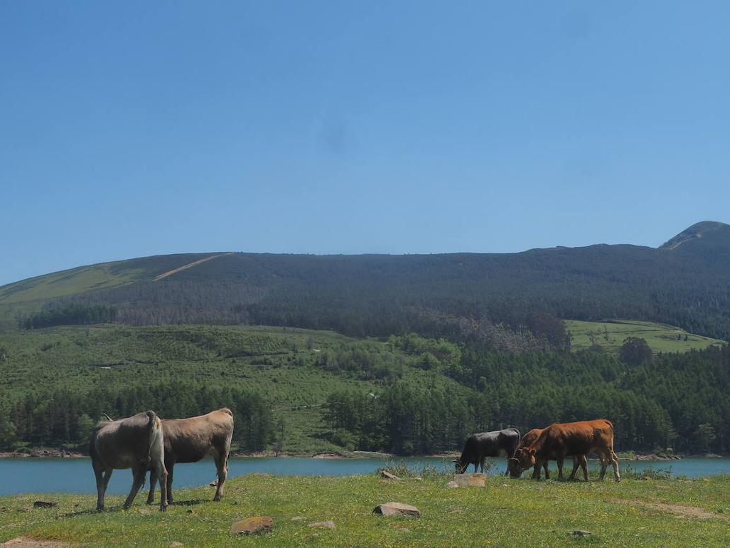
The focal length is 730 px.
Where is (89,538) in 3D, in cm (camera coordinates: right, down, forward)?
(-594, 570, 1578)

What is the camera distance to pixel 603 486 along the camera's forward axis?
1061 inches

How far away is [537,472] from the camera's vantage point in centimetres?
2969

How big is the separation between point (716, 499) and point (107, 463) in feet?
64.5

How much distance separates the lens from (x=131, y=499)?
20.3 m

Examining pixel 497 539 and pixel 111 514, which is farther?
pixel 111 514

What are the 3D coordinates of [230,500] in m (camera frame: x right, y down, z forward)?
(-3.99, 6.75, 21.75)

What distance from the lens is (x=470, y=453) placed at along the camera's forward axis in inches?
1433

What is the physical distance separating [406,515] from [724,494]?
14.3 metres

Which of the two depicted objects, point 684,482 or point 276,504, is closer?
point 276,504

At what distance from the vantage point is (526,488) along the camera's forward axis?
2513cm

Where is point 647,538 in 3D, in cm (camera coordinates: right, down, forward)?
(624, 585, 1606)

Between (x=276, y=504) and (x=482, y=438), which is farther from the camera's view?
(x=482, y=438)

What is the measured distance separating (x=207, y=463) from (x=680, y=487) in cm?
5810

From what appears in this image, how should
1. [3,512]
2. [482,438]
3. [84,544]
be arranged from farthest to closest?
[482,438]
[3,512]
[84,544]

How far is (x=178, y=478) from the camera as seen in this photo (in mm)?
57018

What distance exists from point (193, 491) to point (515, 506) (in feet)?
36.8

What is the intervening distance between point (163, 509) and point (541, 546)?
33.5 ft

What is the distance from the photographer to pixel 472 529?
16.8 meters

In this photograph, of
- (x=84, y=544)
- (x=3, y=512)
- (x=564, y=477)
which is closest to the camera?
(x=84, y=544)

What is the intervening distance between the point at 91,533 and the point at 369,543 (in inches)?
245

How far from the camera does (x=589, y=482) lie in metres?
28.3

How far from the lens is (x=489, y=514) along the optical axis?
19145 millimetres
